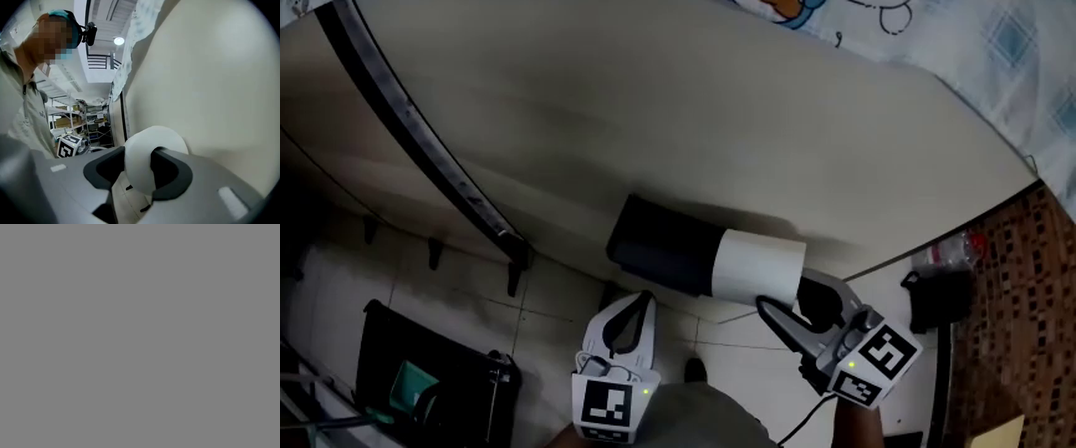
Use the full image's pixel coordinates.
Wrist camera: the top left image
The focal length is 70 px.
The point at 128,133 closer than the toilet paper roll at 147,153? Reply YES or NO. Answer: NO
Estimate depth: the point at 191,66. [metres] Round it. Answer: 0.08 m
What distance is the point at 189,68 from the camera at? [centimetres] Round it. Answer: 9 cm
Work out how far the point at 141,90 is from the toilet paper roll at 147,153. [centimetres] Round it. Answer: 26 cm
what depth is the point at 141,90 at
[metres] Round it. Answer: 0.29 m
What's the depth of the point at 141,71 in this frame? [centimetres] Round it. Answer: 26 cm
